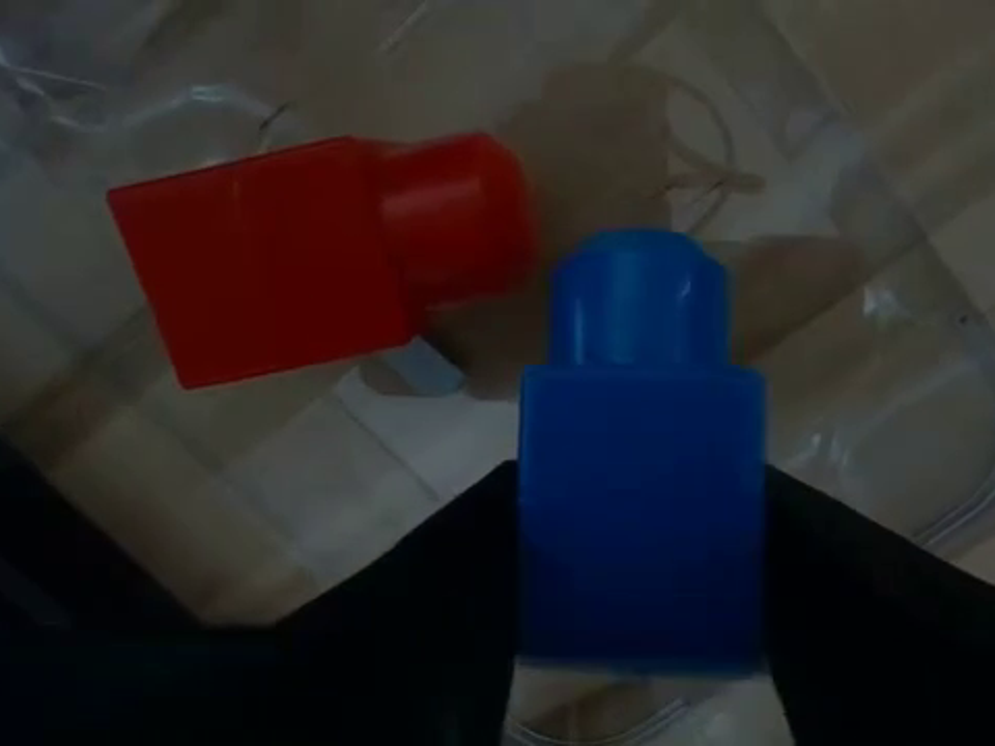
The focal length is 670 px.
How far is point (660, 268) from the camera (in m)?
0.093
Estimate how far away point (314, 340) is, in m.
0.105
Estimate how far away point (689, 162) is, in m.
0.129
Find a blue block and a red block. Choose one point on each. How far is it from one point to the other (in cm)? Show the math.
Blue block: at (635, 477), depth ~ 8.8 cm
Red block: at (305, 247), depth ~ 10.0 cm
Offset across the image ~ 5.8 cm
Depth offset = 10.0 - 8.8 = 1.2 cm
Distance = sqrt(offset across the image**2 + depth offset**2) = sqrt(5.8**2 + 1.2**2) = 5.9 cm
